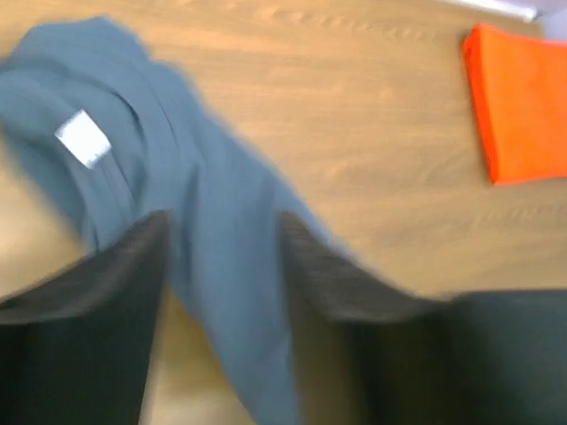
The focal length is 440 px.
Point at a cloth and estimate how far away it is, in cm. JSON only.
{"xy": [536, 136], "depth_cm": 59.1}
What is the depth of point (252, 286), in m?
0.348
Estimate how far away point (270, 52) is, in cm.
44.9
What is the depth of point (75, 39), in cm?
33.8
